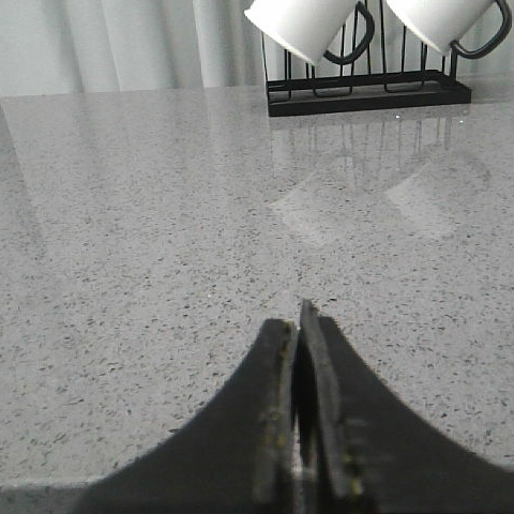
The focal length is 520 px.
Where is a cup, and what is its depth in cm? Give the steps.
Location: (438, 21)
Opposite edges: (409, 29), (510, 29)
Apparent size = 510 - 409 = 101 px
Physical size: about 9.8 cm
Depth = focal length * physical size / apparent size = 520 * 9.8 / 101 = 50.5 cm
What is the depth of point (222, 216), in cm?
35.6
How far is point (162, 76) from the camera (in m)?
0.76
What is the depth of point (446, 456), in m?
0.07
